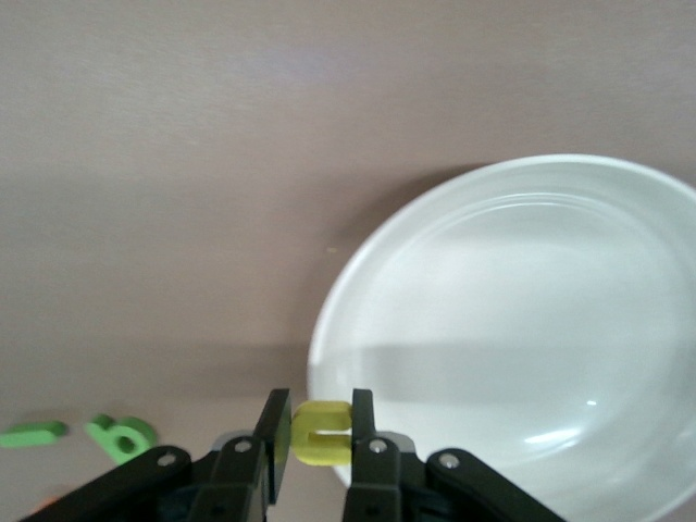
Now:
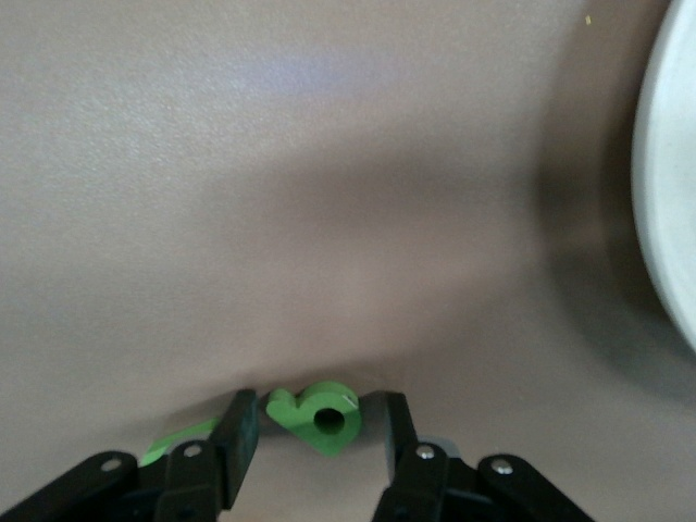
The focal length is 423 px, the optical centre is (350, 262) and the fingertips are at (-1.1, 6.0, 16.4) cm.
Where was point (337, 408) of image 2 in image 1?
[132, 438]
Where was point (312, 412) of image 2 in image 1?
[116, 437]
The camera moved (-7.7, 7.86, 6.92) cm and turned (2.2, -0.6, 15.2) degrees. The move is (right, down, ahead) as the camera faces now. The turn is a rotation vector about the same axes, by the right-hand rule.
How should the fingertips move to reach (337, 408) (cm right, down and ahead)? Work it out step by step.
Same point in image 1: (132, 438)
Lens distortion: small
Corrected for the turn = (132, 438) rotated by (-2.2, 0.6, -15.2) degrees = (190, 508)
Disparity in x = 190 − 337 = -147 px
Pixels from centre = 190 − 350 = -160 px
Depth = (focal length × move right − pixels from centre × move ahead) / disparity = (423 × (-7.7) − (-160) × 6.92) / (-147) = (-3257.1 − (-1107.2)) / (-147) = -2149.9 / (-147) = 14.6 cm
Right of the camera = (x − centre x) × depth / focal length = (337 − 350) × 14.6 / 423 = -0.4 cm
Down from the camera = (y − centre y) × depth / focal length = (408 − 262) × 14.6 / 423 = 5.0 cm
From the fingertips = (right, down, depth) − fingertips = (-0.4, 5.0, 14.6) − (-1.1, 6.0, 16.4) = (0.7, -1.0, -1.8) cm
Would closing now pinch that exact spot? maybe
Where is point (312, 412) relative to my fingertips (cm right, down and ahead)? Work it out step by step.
Same point in image 1: (116, 437)
Lens distortion: small
Corrected for the turn = (116, 437) rotated by (-2.2, 0.6, -15.2) degrees = (174, 511)
Disparity in x = 174 − 312 = -138 px
Pixels from centre = 174 − 350 = -176 px
Depth = (focal length × move right − pixels from centre × move ahead) / disparity = (423 × (-7.7) − (-176) × 6.92) / (-138) = (-3257.1 − (-1217.92)) / (-138) = -2039.18 / (-138) = 14.8 cm
Right of the camera = (x − centre x) × depth / focal length = (312 − 350) × 14.8 / 423 = -1.3 cm
Down from the camera = (y − centre y) × depth / focal length = (412 − 262) × 14.8 / 423 = 5.2 cm
From the fingertips = (right, down, depth) − fingertips = (-1.3, 5.2, 14.8) − (-1.1, 6.0, 16.4) = (-0.2, -0.8, -1.6) cm
Would closing now pinch that exact spot? yes
